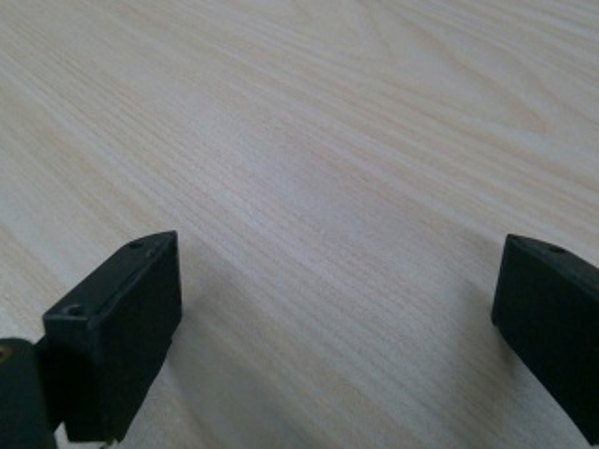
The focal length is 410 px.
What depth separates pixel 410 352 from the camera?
0.10 m

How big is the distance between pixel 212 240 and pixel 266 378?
0.04 metres

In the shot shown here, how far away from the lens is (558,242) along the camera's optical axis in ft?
0.37

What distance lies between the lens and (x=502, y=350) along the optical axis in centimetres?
9.9

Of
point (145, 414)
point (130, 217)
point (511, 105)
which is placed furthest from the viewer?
point (511, 105)

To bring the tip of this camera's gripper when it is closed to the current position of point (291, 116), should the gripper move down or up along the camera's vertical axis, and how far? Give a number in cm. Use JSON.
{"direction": "up", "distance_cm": 4.2}

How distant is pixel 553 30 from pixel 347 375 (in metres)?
0.16

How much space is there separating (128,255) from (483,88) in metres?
0.13

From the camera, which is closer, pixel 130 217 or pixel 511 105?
pixel 130 217

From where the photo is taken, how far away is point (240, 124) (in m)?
0.13

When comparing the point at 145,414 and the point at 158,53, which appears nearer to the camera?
the point at 145,414

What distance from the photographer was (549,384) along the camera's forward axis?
0.07 meters

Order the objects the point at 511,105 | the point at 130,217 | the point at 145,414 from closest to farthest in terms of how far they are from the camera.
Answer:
the point at 145,414 → the point at 130,217 → the point at 511,105

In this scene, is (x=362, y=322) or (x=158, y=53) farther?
(x=158, y=53)

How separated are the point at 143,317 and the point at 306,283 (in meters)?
0.05

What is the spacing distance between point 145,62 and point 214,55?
0.03 meters

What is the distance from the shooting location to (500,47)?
0.15 meters

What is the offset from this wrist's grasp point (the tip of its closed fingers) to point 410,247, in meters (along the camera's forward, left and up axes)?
(0.000, -0.023, 0.000)

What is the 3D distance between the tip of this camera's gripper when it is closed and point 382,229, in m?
0.02

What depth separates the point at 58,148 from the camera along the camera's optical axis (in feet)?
0.42

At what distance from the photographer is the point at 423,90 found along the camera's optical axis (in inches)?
5.61

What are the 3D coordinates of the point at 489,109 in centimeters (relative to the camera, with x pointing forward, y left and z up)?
(13.8, -6.5, 3.9)

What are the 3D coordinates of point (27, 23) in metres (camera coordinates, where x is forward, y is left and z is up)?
(0.160, 0.108, 0.080)

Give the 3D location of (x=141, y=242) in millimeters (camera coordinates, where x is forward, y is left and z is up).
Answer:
(82, 32, -4)

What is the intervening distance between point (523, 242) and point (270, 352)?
0.06 m

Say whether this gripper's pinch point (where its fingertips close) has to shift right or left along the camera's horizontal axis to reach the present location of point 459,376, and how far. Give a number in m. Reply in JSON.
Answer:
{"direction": "right", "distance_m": 0.030}

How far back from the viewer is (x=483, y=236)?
11.4 cm
